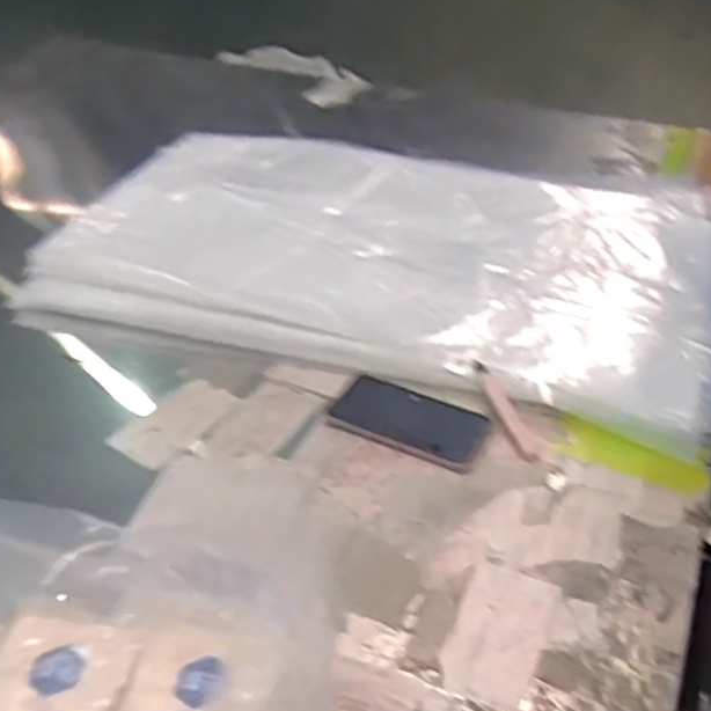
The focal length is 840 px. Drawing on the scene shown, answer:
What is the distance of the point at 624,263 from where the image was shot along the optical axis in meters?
1.04

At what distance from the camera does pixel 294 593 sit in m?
0.70

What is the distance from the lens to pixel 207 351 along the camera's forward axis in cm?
96.2

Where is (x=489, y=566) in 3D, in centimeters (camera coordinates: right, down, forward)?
(11.7, 18.4, 71.7)

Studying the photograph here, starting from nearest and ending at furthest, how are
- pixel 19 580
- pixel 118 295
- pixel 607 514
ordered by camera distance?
1. pixel 19 580
2. pixel 607 514
3. pixel 118 295

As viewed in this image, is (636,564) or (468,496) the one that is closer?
(636,564)

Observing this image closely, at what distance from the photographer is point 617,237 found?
1071 millimetres

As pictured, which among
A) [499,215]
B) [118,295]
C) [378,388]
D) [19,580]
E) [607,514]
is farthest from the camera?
[499,215]

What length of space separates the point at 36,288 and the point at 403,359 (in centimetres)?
44.9

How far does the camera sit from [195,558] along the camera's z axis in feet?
2.37

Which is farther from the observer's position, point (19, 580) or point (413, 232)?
point (413, 232)

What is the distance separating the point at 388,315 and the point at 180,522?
0.35 m

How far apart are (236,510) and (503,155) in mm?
770

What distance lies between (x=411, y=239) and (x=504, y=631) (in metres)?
0.57

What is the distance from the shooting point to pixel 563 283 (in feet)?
3.31

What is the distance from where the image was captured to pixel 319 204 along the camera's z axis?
1.13 metres

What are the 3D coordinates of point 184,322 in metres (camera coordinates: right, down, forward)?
(-0.195, -0.037, 0.985)

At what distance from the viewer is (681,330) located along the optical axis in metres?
0.94

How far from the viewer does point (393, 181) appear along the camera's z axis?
113.7 cm

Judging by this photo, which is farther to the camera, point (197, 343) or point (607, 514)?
point (197, 343)

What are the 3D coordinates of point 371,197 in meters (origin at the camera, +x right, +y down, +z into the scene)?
(0.022, -0.206, 1.121)

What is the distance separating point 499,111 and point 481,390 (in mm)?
567

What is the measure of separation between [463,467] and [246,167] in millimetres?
612
